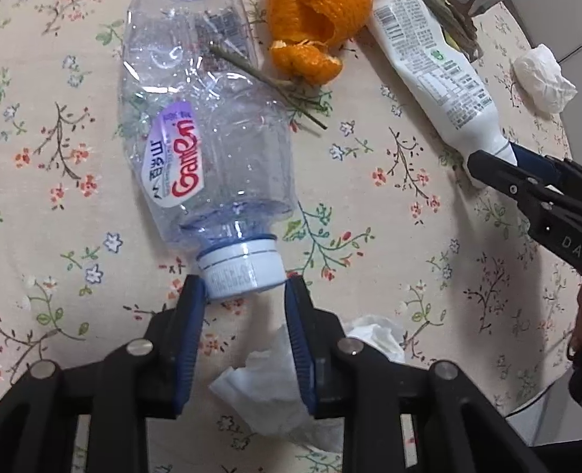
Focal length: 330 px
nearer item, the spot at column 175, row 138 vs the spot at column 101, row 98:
spot at column 175, row 138
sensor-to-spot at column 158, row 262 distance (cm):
14.1
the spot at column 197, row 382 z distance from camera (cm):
13.8
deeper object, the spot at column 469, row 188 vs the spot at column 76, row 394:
spot at column 469, row 188
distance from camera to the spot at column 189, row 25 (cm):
13.4
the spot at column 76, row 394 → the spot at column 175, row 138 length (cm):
9.8
